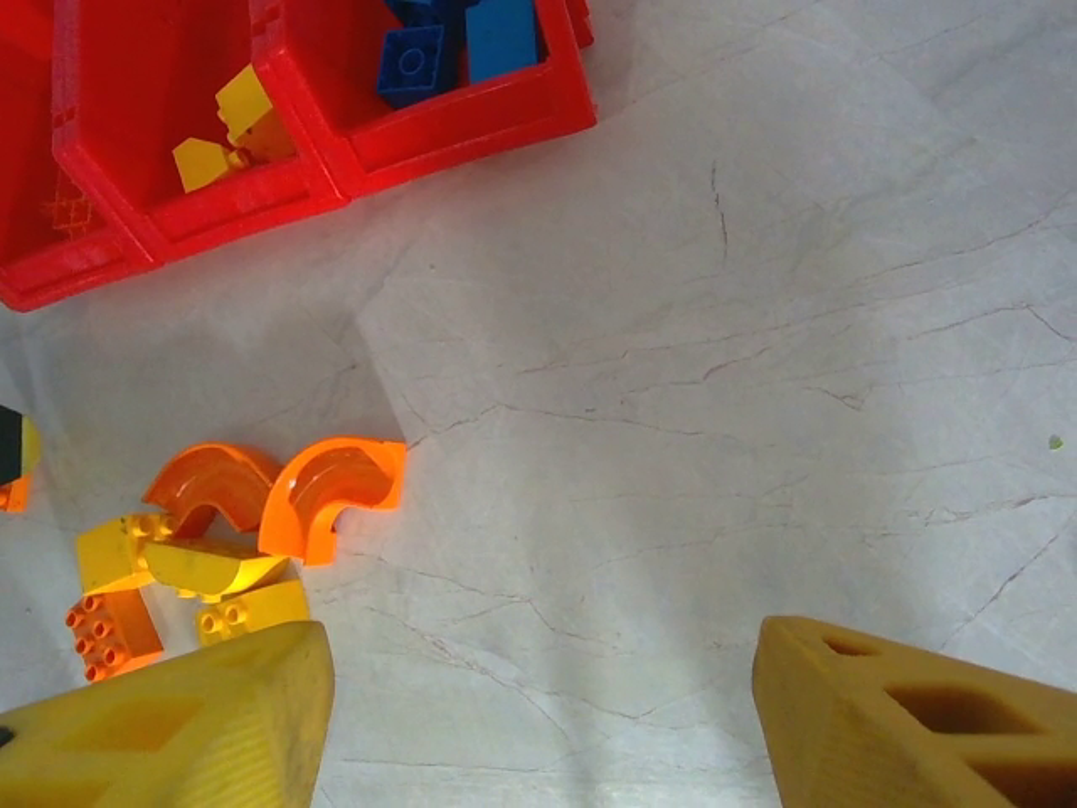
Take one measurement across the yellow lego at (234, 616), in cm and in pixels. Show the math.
Physical size ≈ 5.3 cm
Endpoints: (197, 626), (305, 598)
Size in the image = sqrt((305 - 197)^2 + (626 - 598)^2) = 112 px
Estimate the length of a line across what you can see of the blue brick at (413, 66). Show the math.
Physical size ≈ 3.7 cm
Endpoints: (380, 70), (456, 63)
Size in the image = sqrt((456 - 380)^2 + (70 - 63)^2) = 76 px
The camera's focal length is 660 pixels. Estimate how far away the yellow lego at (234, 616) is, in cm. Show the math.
Distance from the camera = focal length * physical size / size in the image = 660 * 5.3 / 112 = 31.2 cm
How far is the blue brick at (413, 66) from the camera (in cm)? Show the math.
Distance from the camera = focal length * physical size / size in the image = 660 * 3.7 / 76 = 32.1 cm
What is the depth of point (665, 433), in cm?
27.0
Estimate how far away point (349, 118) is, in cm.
29.5
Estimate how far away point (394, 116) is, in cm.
28.1
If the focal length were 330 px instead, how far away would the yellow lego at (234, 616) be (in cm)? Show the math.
Distance from the camera = focal length * physical size / size in the image = 330 * 5.3 / 112 = 15.6 cm
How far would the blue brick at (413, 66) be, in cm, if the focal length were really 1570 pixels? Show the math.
Distance from the camera = focal length * physical size / size in the image = 1570 * 3.7 / 76 = 76.4 cm
